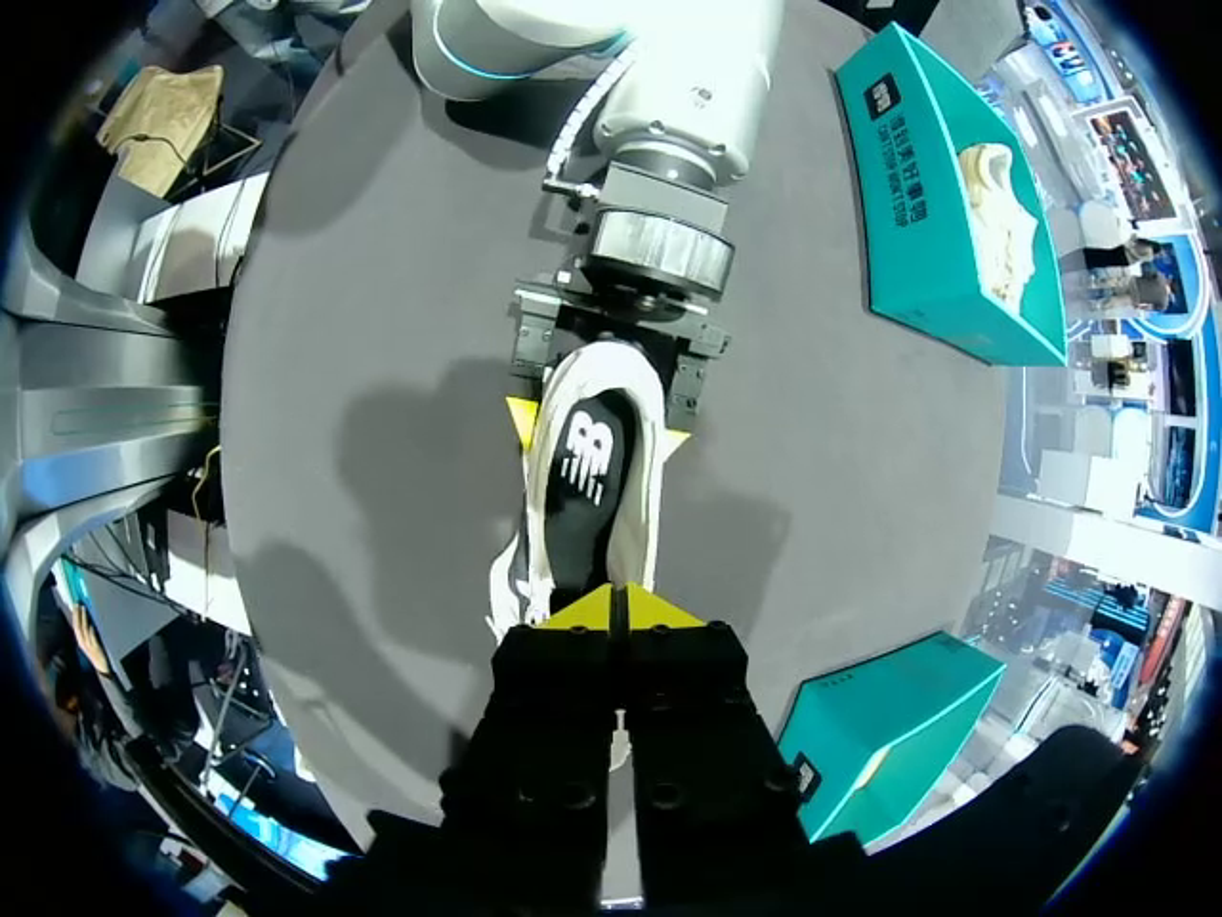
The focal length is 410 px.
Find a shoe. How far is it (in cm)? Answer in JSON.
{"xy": [587, 533], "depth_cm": 27.4}
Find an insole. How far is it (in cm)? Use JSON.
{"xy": [592, 459], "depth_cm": 26.3}
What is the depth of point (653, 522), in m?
0.221
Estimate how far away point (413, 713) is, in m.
0.294
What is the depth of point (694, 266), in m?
0.156
